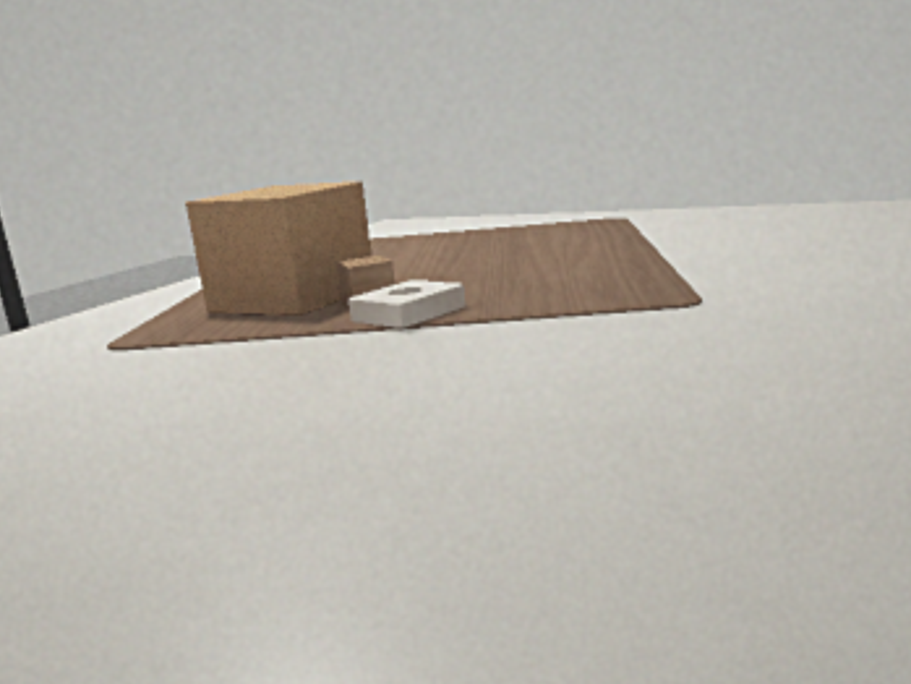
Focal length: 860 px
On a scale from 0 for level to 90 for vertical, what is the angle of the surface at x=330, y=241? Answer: roughly 90°
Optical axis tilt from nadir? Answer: roughly 75°
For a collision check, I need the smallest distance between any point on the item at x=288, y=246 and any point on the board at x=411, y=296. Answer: roughly 1.9 in
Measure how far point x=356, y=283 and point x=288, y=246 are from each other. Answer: roughly 2.1 in
